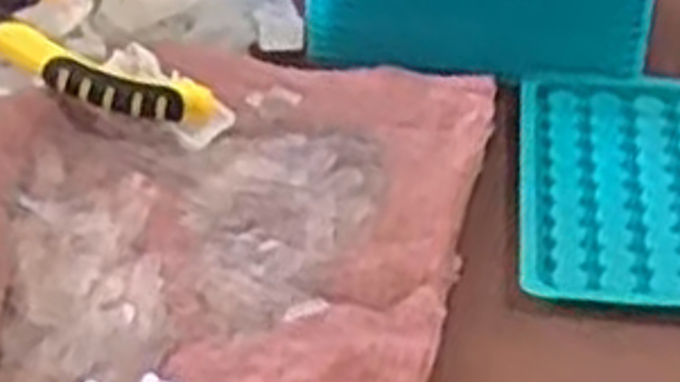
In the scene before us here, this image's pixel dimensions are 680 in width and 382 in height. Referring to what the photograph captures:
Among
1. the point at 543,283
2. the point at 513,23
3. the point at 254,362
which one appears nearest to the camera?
the point at 254,362

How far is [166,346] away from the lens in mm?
473

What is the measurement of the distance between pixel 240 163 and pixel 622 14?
0.156 metres

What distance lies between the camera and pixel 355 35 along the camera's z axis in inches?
23.85

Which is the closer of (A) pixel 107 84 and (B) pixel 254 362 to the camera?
(B) pixel 254 362

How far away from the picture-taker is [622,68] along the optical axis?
0.595m

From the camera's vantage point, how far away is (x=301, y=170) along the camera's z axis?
544 mm

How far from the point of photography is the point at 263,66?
0.595 meters

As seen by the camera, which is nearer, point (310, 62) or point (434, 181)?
point (434, 181)

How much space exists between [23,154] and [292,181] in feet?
0.310

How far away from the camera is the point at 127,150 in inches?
21.73

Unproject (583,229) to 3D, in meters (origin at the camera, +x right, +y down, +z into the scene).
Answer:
(0.083, 0.013, 0.531)

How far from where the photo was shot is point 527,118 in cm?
59.0

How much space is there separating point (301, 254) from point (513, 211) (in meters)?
0.086

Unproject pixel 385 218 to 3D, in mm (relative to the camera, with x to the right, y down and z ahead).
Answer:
(15, 9, 524)

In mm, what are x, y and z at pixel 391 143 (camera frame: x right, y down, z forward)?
(19, -17, 563)

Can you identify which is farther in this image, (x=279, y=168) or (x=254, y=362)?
(x=279, y=168)

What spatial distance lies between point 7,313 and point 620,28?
0.845ft

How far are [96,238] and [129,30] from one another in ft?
0.439

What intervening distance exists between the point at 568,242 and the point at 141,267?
0.473 ft

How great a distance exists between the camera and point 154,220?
0.517 meters

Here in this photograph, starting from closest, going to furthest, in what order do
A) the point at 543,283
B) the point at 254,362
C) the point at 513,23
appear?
the point at 254,362
the point at 543,283
the point at 513,23

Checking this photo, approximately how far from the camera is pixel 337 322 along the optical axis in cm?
47.7
